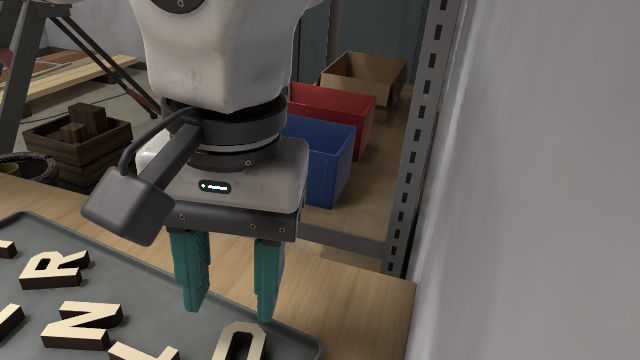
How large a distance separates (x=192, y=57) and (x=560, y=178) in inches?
6.82

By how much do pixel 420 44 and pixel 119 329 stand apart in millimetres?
2748

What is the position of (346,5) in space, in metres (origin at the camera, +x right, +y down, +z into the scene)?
(0.177, -1.163, 2.806)

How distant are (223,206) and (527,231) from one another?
0.654 ft

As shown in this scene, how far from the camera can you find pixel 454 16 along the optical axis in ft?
1.82

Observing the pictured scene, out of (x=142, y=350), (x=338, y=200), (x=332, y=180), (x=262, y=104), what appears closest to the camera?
(x=262, y=104)

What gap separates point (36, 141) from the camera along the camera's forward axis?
5.775 feet

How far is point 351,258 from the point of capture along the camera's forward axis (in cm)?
152.3

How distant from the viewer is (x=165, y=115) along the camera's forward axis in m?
0.22

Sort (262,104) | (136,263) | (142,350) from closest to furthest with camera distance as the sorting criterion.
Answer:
(262,104)
(142,350)
(136,263)

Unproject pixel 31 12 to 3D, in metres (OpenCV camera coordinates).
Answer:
(-1.167, -0.677, 1.704)

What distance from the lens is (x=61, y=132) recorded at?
173.9cm

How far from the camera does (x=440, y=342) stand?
0.15 meters

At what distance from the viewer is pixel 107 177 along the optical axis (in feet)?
0.56

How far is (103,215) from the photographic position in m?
0.16

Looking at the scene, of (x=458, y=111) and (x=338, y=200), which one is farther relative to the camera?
(x=338, y=200)

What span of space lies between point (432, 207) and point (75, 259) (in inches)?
15.07

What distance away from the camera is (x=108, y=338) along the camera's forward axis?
34.2 cm

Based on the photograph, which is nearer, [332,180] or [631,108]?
[631,108]

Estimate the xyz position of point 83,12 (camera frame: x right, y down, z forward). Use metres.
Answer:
(-1.967, -1.393, 3.504)

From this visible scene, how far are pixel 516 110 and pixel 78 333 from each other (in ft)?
1.18

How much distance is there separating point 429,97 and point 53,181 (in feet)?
4.83

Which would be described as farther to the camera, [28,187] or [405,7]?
[405,7]
